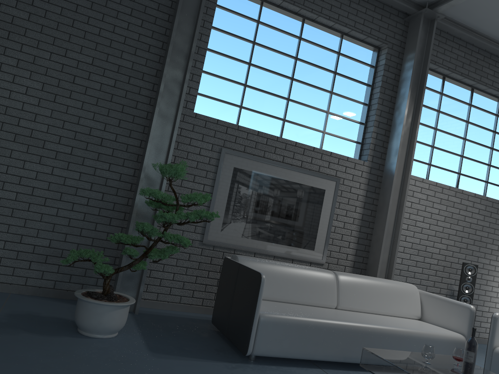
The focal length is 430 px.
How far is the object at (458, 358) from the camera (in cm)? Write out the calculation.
Endpoints: (459, 347), (457, 367)
Actual size ≈ 14.2 cm
Apparent size = √((459 - 457)² + (367 - 347)²) = 20 px
Distance from the camera = focal length · actual size / apparent size = 430 · 14.2 / 20 = 305.3 cm
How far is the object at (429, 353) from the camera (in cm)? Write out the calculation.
Endpoints: (426, 344), (426, 364)
Actual size ≈ 14.3 cm
Apparent size = 364 - 344 = 20 px
Distance from the camera = focal length · actual size / apparent size = 430 · 14.3 / 20 = 307.4 cm
